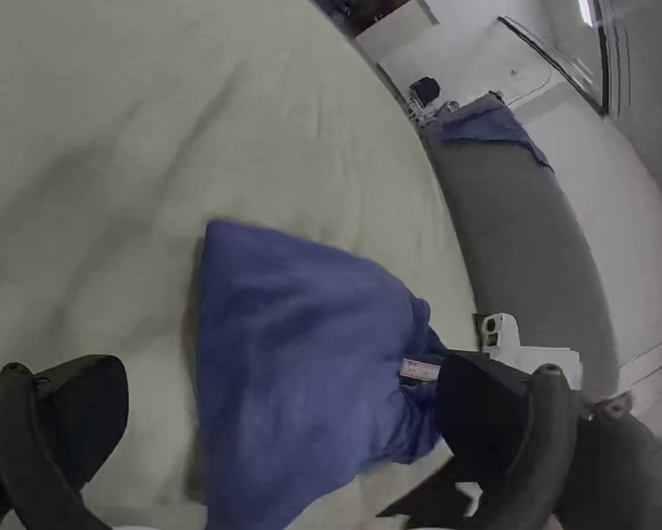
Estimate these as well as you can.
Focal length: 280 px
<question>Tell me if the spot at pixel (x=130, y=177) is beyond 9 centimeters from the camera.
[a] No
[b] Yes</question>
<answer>[b] Yes</answer>
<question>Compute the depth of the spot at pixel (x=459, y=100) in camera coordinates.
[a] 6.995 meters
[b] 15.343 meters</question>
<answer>[a] 6.995 meters</answer>
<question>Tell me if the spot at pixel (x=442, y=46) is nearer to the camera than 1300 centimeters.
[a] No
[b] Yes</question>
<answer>[b] Yes</answer>
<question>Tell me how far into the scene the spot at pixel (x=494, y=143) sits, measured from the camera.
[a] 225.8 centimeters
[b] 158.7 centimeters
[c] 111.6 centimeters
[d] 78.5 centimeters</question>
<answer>[c] 111.6 centimeters</answer>
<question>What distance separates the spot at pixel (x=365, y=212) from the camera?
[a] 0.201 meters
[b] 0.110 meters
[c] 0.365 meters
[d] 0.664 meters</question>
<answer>[c] 0.365 meters</answer>
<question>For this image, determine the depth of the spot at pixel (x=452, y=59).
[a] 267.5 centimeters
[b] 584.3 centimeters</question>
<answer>[b] 584.3 centimeters</answer>
